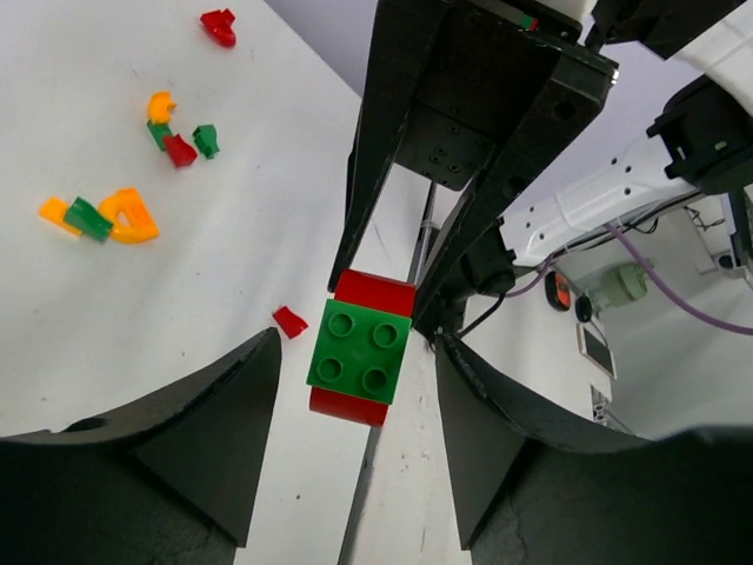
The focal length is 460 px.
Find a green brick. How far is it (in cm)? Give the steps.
Pixel: (359, 352)
Edges: (349, 393), (370, 309)
Apparent span = sqrt((370 - 349)^2 + (393 - 309)^2) = 87 px
Real span: about 3.1 cm
Depth = focal length * real span / apparent span = 460 * 3.1 / 87 = 16.4 cm
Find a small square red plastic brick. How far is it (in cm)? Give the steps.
Pixel: (291, 323)
Edges: (278, 310), (300, 333)
Apparent span = sqrt((300 - 278)^2 + (333 - 310)^2) = 32 px
Real span: about 3.2 cm
Depth = focal length * real span / apparent span = 460 * 3.2 / 32 = 46.0 cm
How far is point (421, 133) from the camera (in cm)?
20.8
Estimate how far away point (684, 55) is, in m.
0.30
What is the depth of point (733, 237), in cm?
64.2
